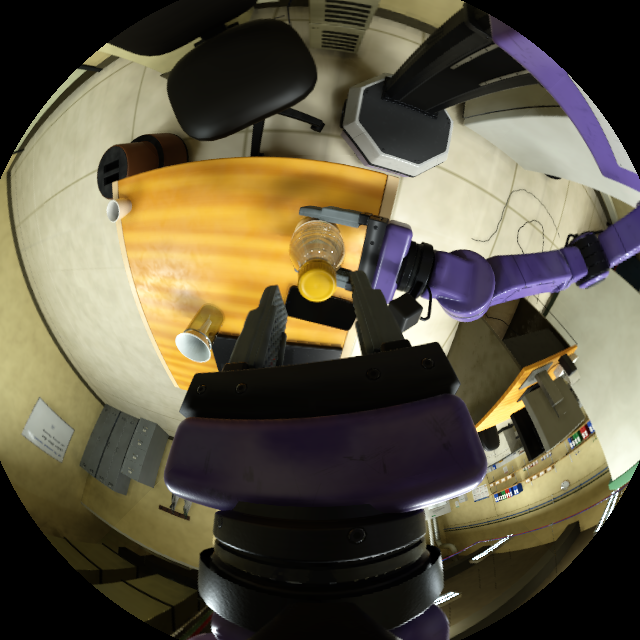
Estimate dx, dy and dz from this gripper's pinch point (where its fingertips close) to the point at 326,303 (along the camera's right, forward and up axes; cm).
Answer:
(1.5, 26.6, 1.4)

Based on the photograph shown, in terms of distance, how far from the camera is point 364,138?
59.8 cm

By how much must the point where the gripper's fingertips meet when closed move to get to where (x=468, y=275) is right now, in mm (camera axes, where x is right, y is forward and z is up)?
(167, 37, 31)

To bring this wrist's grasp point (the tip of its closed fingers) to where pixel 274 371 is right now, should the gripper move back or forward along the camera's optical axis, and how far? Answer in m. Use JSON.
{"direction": "back", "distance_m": 0.084}

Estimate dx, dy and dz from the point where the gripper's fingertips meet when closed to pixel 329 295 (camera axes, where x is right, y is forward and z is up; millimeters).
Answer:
(10, 15, 1)

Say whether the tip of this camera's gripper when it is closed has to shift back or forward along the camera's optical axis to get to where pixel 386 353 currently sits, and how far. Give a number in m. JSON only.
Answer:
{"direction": "back", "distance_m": 0.086}

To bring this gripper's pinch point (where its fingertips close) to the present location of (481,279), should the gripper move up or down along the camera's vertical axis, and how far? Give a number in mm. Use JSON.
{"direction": "up", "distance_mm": 26}

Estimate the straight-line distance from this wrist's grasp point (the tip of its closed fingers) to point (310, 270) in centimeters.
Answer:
1.9

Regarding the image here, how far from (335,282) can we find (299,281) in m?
0.028

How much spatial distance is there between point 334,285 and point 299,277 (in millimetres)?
28

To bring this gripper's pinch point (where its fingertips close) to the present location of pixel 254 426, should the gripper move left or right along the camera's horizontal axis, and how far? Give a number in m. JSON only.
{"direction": "left", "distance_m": 0.016}

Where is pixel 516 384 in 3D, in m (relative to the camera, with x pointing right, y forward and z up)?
(1.125, 0.792, -0.369)

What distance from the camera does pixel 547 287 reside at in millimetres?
183

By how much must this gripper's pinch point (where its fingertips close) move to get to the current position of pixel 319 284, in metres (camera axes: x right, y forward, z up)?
(0.002, 0.009, 0.009)

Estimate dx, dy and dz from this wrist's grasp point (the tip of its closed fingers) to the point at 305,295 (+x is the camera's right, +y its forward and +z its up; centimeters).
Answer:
(-0.9, 1.5, 0.1)

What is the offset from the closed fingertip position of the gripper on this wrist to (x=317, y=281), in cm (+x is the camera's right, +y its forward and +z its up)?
(0.0, 0.8, 1.1)

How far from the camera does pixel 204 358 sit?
37.8cm

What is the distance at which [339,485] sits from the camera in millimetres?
36

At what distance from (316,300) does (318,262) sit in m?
0.031

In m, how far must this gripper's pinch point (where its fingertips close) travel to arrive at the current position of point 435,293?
0.143
